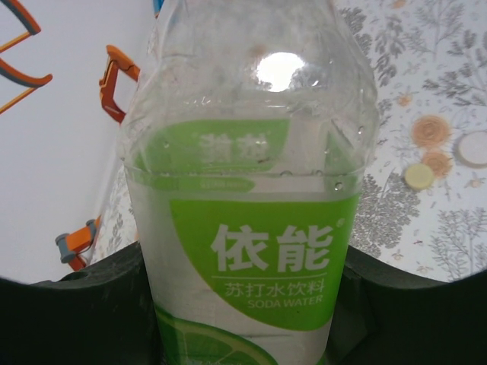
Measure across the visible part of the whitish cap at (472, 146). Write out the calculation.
Real span ~ 3.6 cm
Edges: (472, 132), (472, 163)
Apparent span = 163 - 132 = 31 px
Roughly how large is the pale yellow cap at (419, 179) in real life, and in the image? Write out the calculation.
Real span ~ 3.1 cm
Edges: (414, 164), (423, 189)
Apparent span = sqrt((423 - 414)**2 + (189 - 164)**2) = 27 px
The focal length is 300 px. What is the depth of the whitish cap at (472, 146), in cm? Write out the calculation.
Depth = focal length * real span / apparent span = 300 * 3.6 / 31 = 34.8 cm
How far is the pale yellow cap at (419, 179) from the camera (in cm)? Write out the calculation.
Depth = focal length * real span / apparent span = 300 * 3.1 / 27 = 34.4 cm
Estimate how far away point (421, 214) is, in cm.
34.1
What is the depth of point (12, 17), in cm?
48.6
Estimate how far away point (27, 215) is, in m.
0.548
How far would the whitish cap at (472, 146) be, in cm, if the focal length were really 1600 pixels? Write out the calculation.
Depth = focal length * real span / apparent span = 1600 * 3.6 / 31 = 185.8 cm
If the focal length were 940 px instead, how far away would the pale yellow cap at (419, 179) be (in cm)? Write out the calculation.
Depth = focal length * real span / apparent span = 940 * 3.1 / 27 = 107.9 cm
